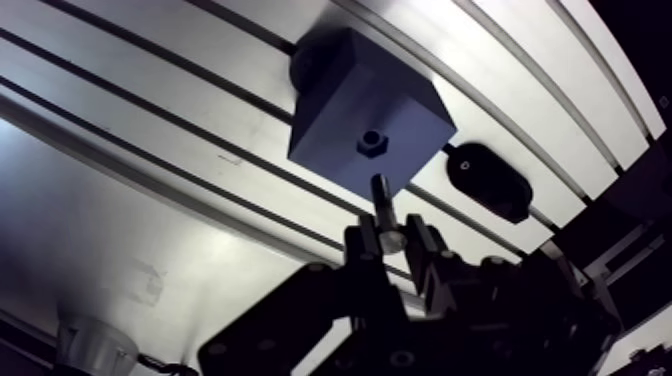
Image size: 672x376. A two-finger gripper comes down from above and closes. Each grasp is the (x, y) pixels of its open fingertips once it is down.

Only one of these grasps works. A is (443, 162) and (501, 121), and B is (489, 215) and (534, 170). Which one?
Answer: B

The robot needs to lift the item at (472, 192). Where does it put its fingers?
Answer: [[478, 213], [523, 155]]

